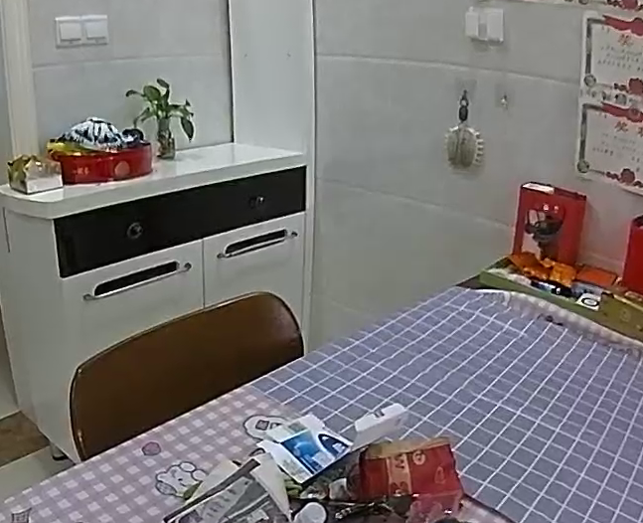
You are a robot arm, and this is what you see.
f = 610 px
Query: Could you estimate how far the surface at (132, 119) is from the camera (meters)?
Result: 1.79 m.
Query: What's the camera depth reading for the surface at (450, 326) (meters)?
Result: 1.13 m.
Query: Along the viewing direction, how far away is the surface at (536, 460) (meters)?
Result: 0.76 m.
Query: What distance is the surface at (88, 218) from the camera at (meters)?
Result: 1.39 m.
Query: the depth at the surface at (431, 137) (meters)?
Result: 1.70 m.
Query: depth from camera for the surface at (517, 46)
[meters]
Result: 1.47 m.
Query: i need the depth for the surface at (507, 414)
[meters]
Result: 0.86 m.
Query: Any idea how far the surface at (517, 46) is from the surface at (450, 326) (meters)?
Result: 0.80 m.
